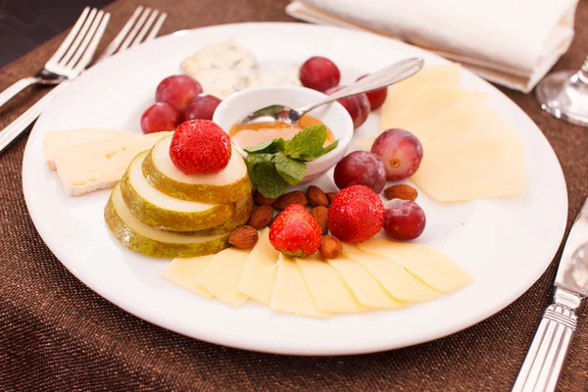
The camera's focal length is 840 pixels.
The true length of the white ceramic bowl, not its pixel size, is 81mm.
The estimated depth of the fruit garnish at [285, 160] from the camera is 454mm.
